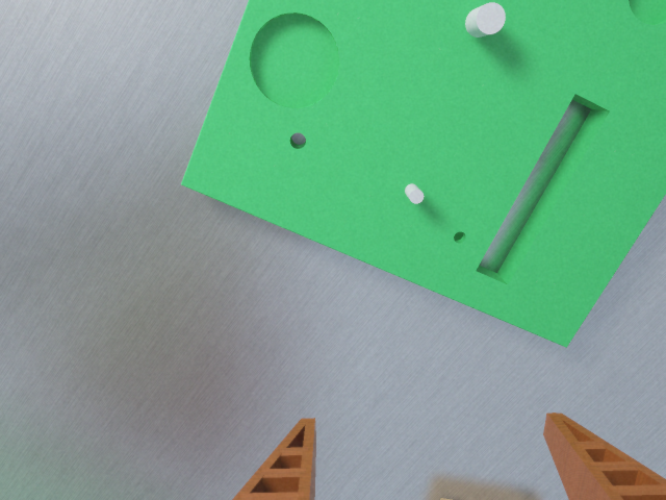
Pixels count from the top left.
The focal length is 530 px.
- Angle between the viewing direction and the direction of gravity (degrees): 18 degrees
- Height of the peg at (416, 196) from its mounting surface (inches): 0.5 inches
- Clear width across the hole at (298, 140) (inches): 0.3 inches
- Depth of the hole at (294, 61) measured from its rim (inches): 0.2 inches
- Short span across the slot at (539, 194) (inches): 0.7 inches
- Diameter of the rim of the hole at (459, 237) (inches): 0.2 inches
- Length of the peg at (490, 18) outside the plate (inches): 0.6 inches
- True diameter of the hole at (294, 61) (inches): 1.5 inches
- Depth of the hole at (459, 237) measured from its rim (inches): 0.2 inches
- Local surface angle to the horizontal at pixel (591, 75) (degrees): 0 degrees
